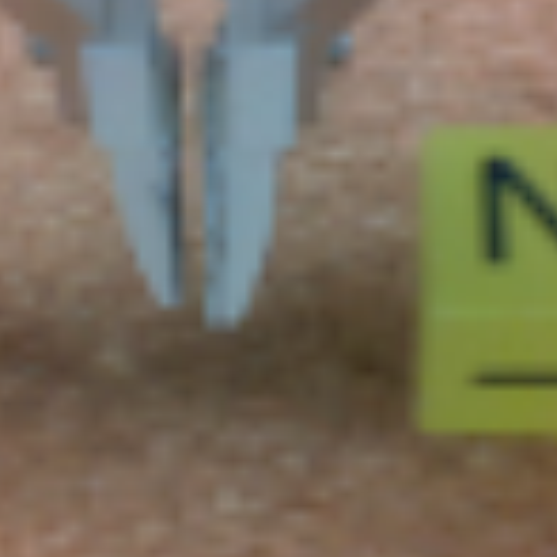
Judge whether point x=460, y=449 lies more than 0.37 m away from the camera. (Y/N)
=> N.
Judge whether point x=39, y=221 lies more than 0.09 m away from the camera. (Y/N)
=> Y.
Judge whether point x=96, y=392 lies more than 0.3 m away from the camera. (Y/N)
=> N.
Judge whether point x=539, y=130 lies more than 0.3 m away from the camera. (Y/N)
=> N.
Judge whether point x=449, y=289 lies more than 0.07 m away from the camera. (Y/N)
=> Y.
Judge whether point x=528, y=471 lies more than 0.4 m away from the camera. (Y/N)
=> N.
